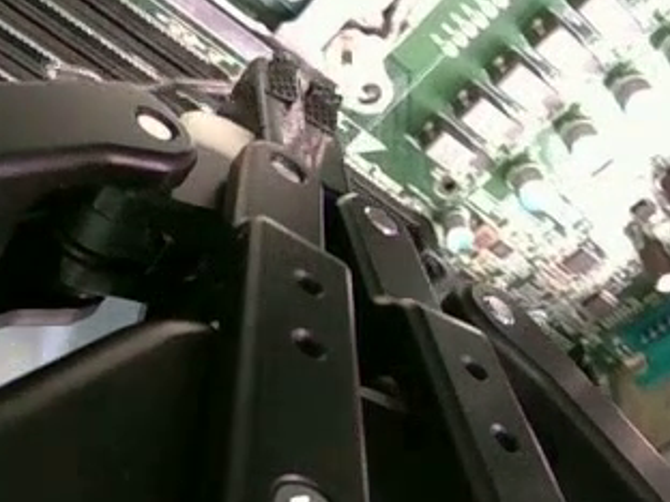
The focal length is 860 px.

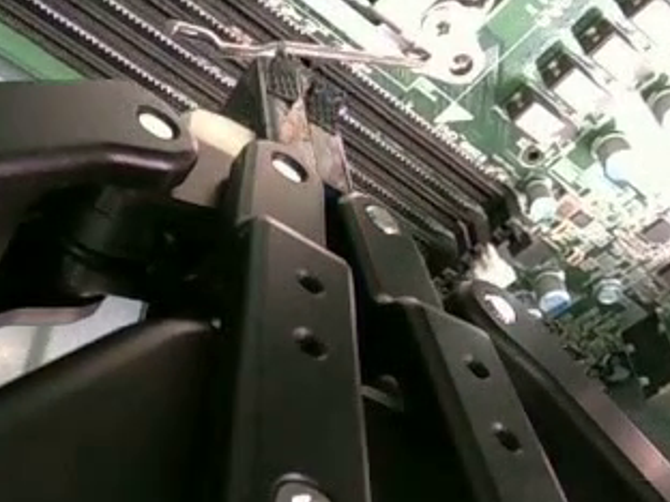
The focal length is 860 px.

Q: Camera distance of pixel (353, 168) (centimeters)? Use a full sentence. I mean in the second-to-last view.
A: In camera coordinates, pixel (353, 168) has a depth of 20 cm.
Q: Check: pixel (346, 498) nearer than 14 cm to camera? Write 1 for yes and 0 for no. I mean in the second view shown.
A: 1
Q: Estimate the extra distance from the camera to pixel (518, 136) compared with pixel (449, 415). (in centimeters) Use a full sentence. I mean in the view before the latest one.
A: The distance from the camera to pixel (518, 136) exceeds that to pixel (449, 415) by 10 cm.
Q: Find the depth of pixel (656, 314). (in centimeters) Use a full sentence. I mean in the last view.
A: Pixel (656, 314) is at a depth of 25 cm.
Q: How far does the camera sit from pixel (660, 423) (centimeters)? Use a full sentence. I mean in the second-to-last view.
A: The camera is separated from pixel (660, 423) by 23 cm.
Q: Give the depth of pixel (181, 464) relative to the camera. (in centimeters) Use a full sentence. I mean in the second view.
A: Relative to the camera, pixel (181, 464) sits at a depth of 8 cm.
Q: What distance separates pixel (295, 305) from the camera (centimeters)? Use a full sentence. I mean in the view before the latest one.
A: The range from the camera to pixel (295, 305) is 10 cm.
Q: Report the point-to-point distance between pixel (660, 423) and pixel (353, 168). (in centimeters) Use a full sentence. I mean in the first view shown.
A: The distance from pixel (660, 423) to pixel (353, 168) is 11 cm.
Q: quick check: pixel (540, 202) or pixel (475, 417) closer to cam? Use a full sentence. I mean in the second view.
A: Weighing pixel (540, 202) against pixel (475, 417) for camera distance, the nearer is pixel (475, 417).
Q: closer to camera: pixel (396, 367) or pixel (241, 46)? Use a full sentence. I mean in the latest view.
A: In the comparison between pixel (396, 367) and pixel (241, 46), the closer to the camera is pixel (396, 367).
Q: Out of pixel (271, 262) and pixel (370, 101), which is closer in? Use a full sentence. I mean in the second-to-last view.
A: In the comparison between pixel (271, 262) and pixel (370, 101), the closer to the camera is pixel (271, 262).
